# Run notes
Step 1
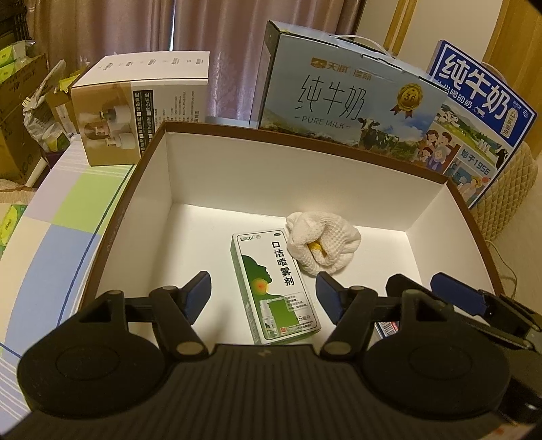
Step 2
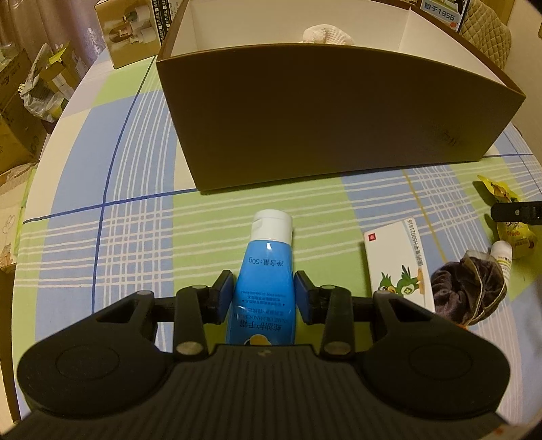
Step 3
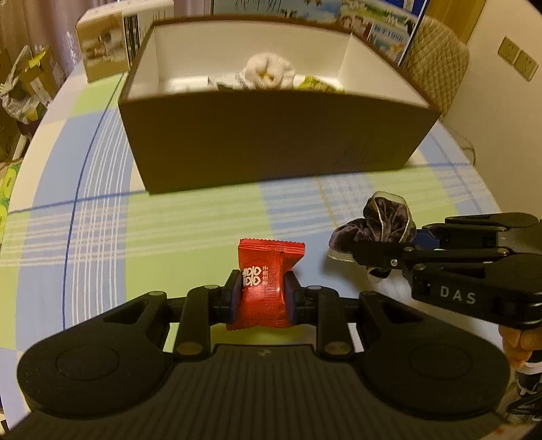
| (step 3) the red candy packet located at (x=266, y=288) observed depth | 14 cm |
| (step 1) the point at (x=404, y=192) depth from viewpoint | 28 cm |
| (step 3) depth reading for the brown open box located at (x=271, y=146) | 24 cm |
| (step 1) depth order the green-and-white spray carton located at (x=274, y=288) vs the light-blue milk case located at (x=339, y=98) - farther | the light-blue milk case |
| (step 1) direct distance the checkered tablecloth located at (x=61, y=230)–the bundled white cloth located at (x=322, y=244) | 31 cm |
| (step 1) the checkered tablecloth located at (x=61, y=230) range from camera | 24 cm |
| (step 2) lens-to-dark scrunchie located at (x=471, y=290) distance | 12 cm |
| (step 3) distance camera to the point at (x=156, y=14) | 30 cm |
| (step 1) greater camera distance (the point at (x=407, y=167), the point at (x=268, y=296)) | the point at (x=407, y=167) |
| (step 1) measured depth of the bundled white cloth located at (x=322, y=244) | 25 cm |
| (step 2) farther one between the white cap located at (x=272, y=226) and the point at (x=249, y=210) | the point at (x=249, y=210) |
